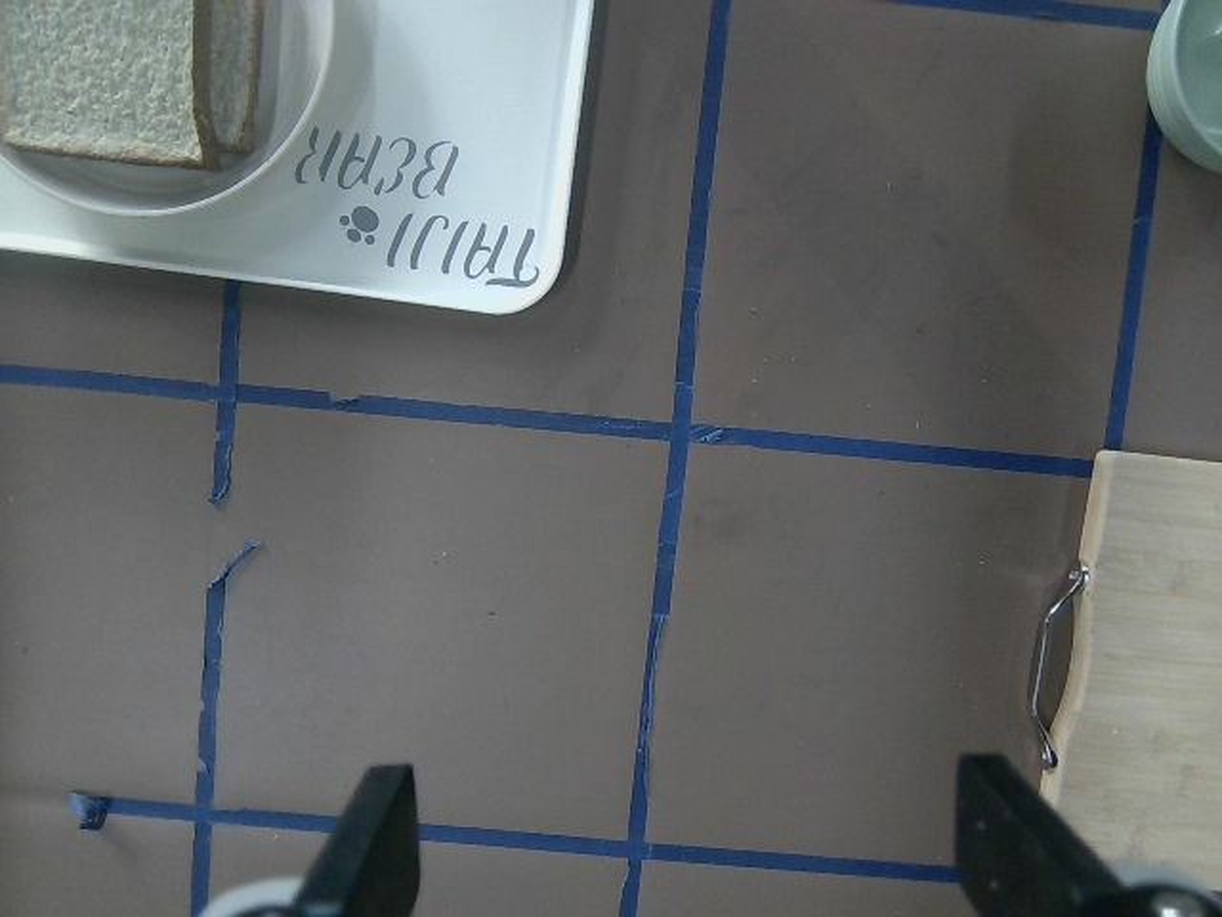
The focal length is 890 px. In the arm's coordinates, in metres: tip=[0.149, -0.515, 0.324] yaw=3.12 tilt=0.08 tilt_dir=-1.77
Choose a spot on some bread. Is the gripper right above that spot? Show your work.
Bread: pixel (125, 81)
Going straight down, the gripper lands at: (631, 546)
Offset right in the image ≈ -0.241 m
Offset up in the image ≈ 0.237 m
Image right, in the arm's axes = (cos(yaw), sin(yaw)) = (cos(3.12), sin(3.12)) = (-1.000, 0.022)
Image up, in the arm's axes = (-sin(yaw), cos(yaw)) = (-0.022, -1.000)
Move = offset right · image right + offset up · image up = -0.241 · (-1.000, 0.022) + 0.237 · (-0.022, -1.000) = (0.236, -0.242) m
Goal = tip + move = (0.149, -0.515) + (0.236, -0.242) = (0.385, -0.757) m
Distance to move = √(0.236² + (-0.242)²) = 0.338 m
Lined up (within 0.02 m)? 0.338 ≥ 0.02, so no
